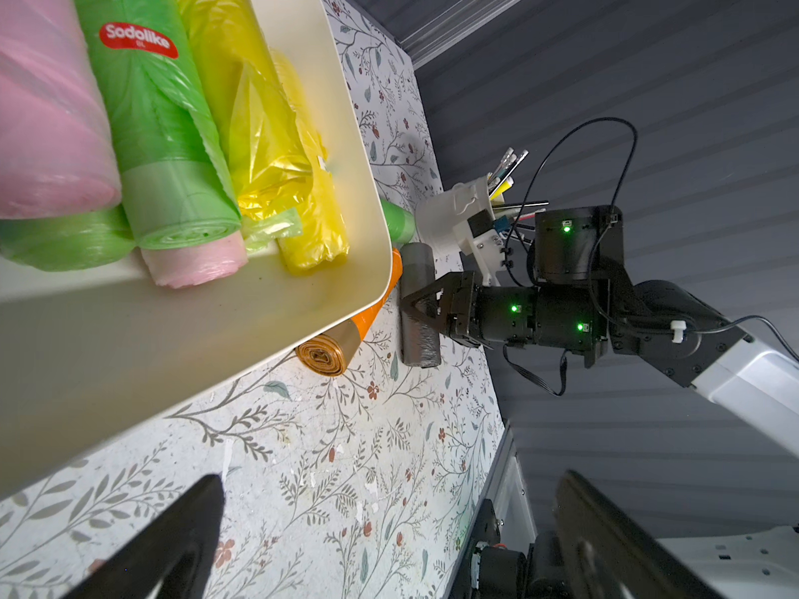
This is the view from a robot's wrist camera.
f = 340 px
The left-right offset of the storage box at <89, 348> with respect to the end effector is 14.5 centimetres to the left.
Of the grey roll at <419, 338> and the yellow roll at <319, 246>, the fingertips are closer to the yellow roll.
Along where the gripper points, the separation between its tips and the storage box at <89, 348> is 7.4 centimetres.
